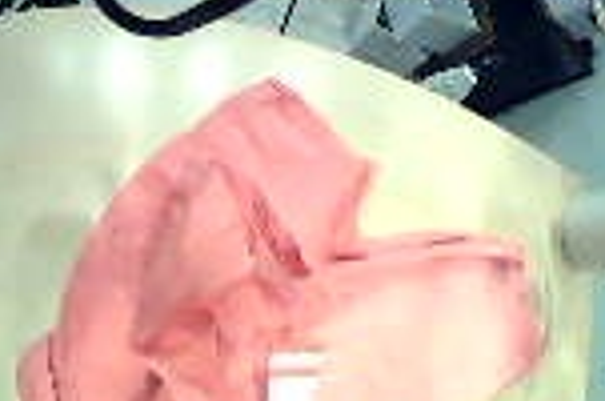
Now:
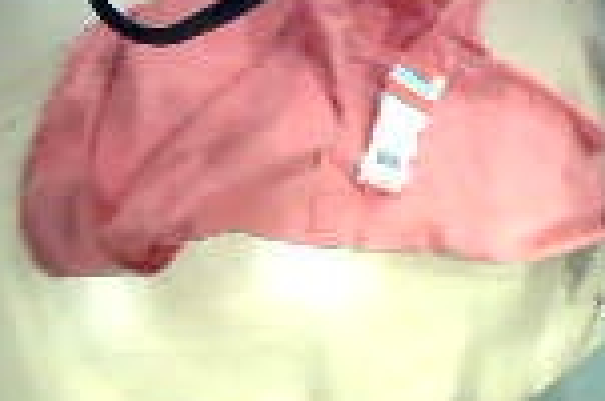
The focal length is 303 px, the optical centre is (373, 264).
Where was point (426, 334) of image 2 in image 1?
out of view
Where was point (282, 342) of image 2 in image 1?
out of view
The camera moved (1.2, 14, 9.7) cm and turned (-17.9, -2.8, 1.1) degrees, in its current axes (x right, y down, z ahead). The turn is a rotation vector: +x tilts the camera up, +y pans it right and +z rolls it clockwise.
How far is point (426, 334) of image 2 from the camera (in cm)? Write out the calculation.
Match in image 1: out of view, so can't triangulate
Depth ≈ 30.9 cm
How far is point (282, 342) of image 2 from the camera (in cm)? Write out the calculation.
Match in image 1: out of view, so can't triangulate
Depth ≈ 23.1 cm
